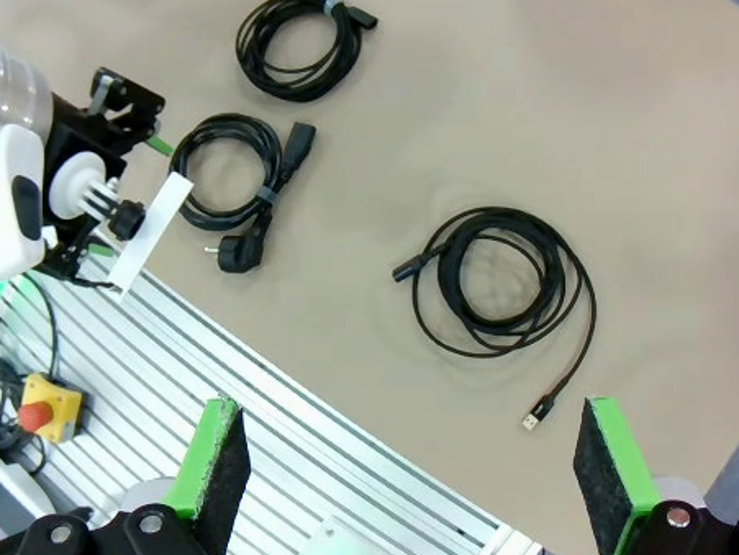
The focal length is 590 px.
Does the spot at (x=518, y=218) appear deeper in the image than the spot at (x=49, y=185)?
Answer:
yep
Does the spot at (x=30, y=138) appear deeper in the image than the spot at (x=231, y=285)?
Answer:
nope
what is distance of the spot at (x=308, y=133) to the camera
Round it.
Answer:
About 57 centimetres.
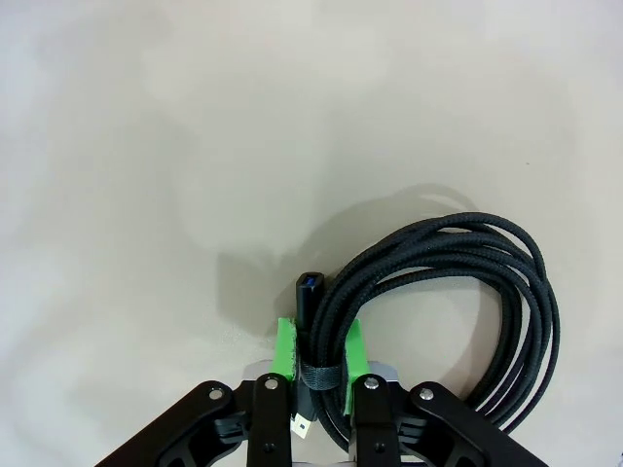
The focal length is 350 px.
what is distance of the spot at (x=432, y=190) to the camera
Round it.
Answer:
About 15 centimetres.
